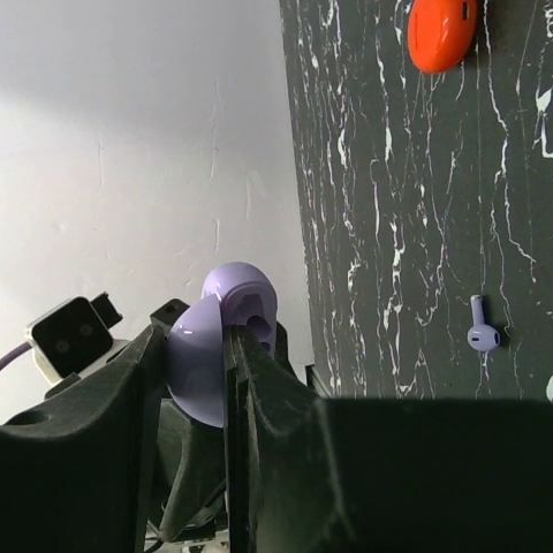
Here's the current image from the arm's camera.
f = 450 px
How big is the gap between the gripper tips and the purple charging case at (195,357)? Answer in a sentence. Measured at the fingertips, my distance to the purple charging case at (195,357) is 0.018 m.
